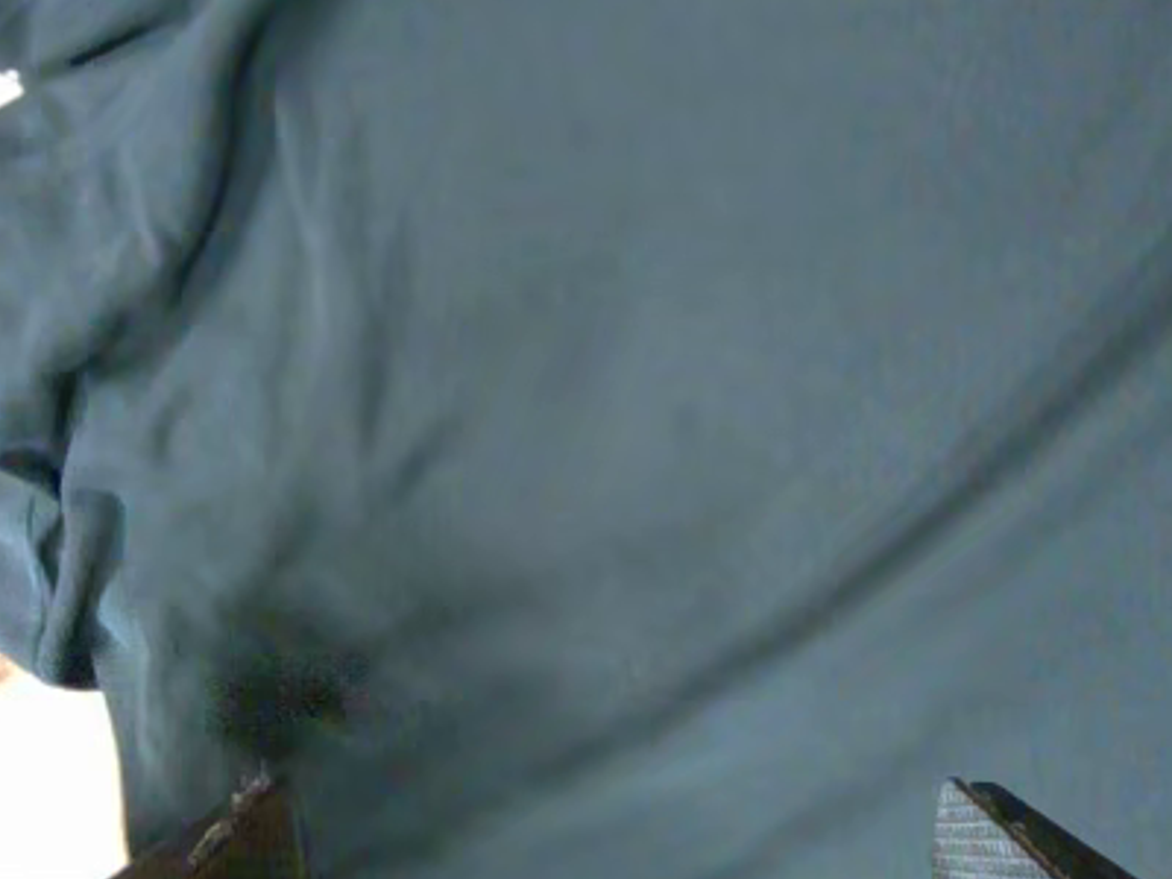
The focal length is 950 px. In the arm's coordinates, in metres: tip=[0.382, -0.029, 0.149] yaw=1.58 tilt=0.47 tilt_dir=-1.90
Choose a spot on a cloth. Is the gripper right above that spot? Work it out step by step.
Cloth: pixel (827, 391)
Spot straight below the gripper: (928, 452)
Error right in the picture ~ -0.026 m
Error up in the picture ~ 0.013 m
Picture right, in the arm's axes = (cos(yaw), sin(yaw)) = (cos(1.58), sin(1.58)) = (-0.009, 1.000)
Picture up, in the arm's axes = (-sin(yaw), cos(yaw)) = (-1.000, -0.009)
Move = error right * picture right + error up * picture up = -0.026 * (-0.009, 1.000) + 0.013 * (-1.000, -0.009) = (-0.013, -0.026) m
New position = tip + move = (0.382, -0.029) + (-0.013, -0.026) = (0.369, -0.055) m
Distance to move = sqrt((-0.013)**2 + (-0.026)**2) = 0.029 m
Lined up (within 0.02 m)? 0.029 >= 0.02, so no
